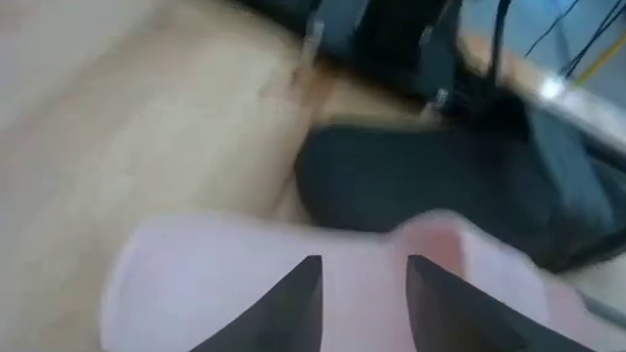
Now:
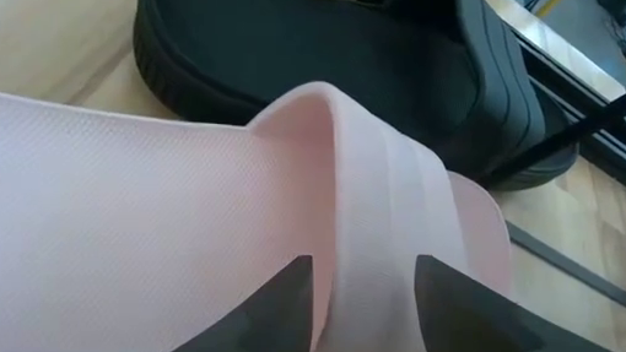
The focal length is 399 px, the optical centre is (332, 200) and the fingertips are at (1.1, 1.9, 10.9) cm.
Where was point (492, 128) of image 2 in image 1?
[571, 226]
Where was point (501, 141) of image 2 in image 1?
[578, 234]
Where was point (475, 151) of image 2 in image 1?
[556, 242]
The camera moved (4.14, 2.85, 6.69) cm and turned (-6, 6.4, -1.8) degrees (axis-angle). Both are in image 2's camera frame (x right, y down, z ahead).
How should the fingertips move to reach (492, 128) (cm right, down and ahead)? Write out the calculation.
Same point in image 1: (571, 226)
Lens distortion: small
Corrected for the turn = (571, 226) rotated by (6, -6.4, 1.8) degrees = (513, 190)
Disparity in y = 190 - 128 = 62 px
Pixels from centre = 190 - 200 = -10 px
Depth = (focal length × move down - pixels from centre × move ahead) / disparity = (399 × 2.85 - (-10) × 6.69) / 62 = (1137.15 - (-66.9)) / 62 = 1204.05 / 62 = 19.4 cm
Right of the camera = (x - centre x) × depth / focal length = (492 - 332) × 19.4 / 399 = 7.8 cm
Down from the camera = (y - centre y) × depth / focal length = (128 - 200) × 19.4 / 399 = -3.5 cm
Offset = (right, down, depth) - fingertips = (7.8, -3.5, 19.4) - (1.1, 1.9, 10.9) = (6.7, -5.4, 8.5) cm
Would the fingertips close on that exact spot? no
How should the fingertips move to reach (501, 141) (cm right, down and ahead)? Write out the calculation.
Same point in image 1: (578, 234)
Lens distortion: small
Corrected for the turn = (578, 234) rotated by (6, -6.4, 1.8) degrees = (519, 198)
Disparity in y = 198 - 141 = 57 px
Pixels from centre = 198 - 200 = -2 px
Depth = (focal length × move down - pixels from centre × move ahead) / disparity = (399 × 2.85 - (-2) × 6.69) / 57 = (1137.15 - (-13.38)) / 57 = 1150.53 / 57 = 20.2 cm
Right of the camera = (x - centre x) × depth / focal length = (501 - 332) × 20.2 / 399 = 8.6 cm
Down from the camera = (y - centre y) × depth / focal length = (141 - 200) × 20.2 / 399 = -3.0 cm
Offset = (right, down, depth) - fingertips = (8.6, -3.0, 20.2) - (1.1, 1.9, 10.9) = (7.5, -4.9, 9.3) cm
Would the fingertips close on that exact spot? no
